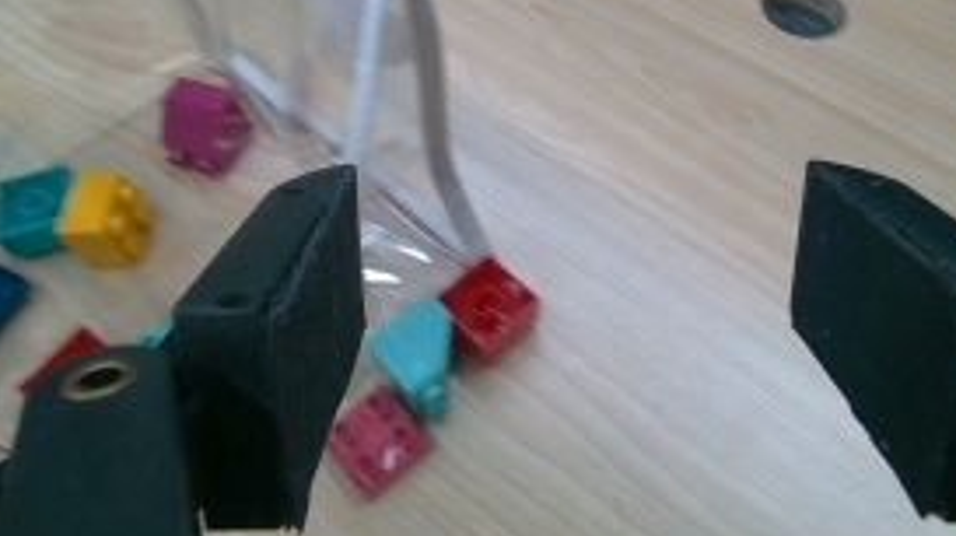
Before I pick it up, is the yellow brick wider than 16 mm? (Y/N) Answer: Y.
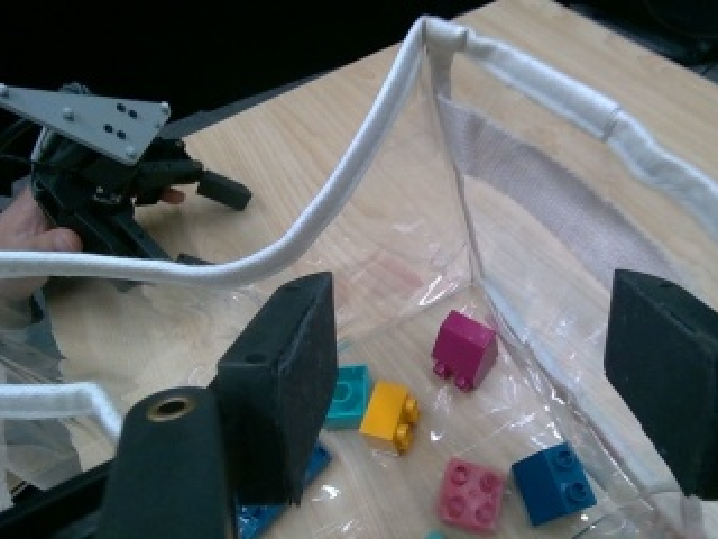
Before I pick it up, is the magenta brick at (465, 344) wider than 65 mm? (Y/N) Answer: N.
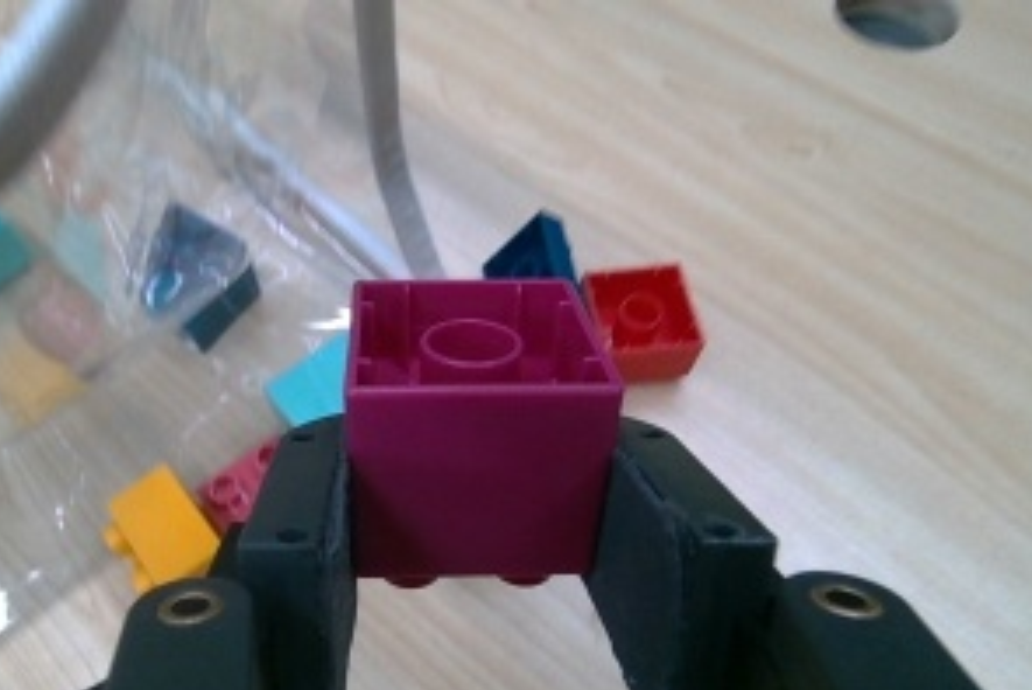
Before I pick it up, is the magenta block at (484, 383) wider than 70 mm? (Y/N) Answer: N.
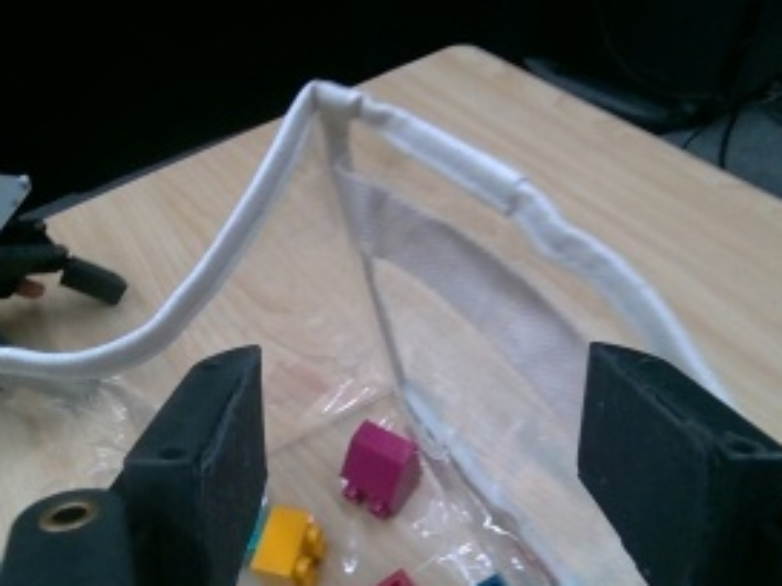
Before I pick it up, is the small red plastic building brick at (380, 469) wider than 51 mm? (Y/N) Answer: N.
